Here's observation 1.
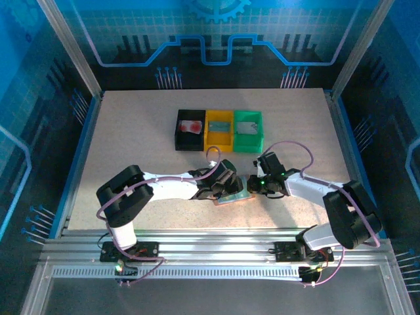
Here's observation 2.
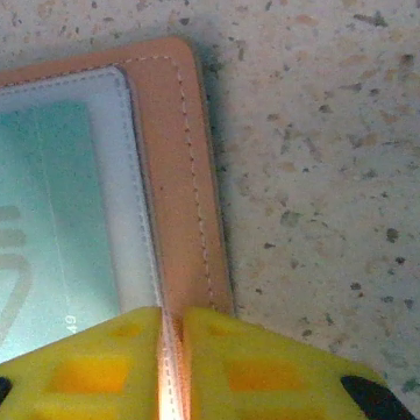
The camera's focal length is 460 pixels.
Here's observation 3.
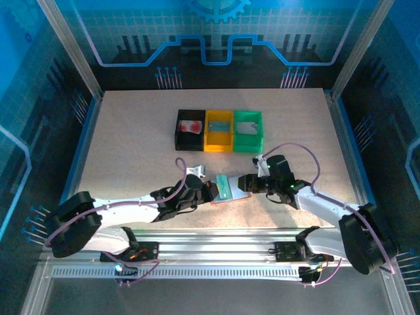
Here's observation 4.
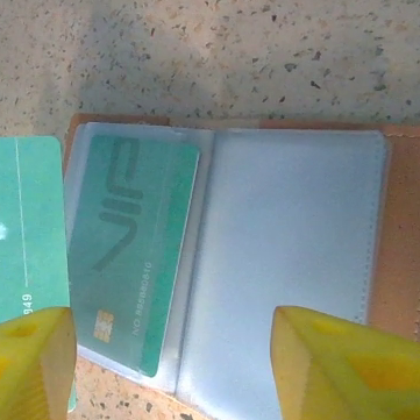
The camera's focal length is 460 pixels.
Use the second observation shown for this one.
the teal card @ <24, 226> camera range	10.3 centimetres
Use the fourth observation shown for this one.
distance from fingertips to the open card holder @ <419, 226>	7.6 centimetres
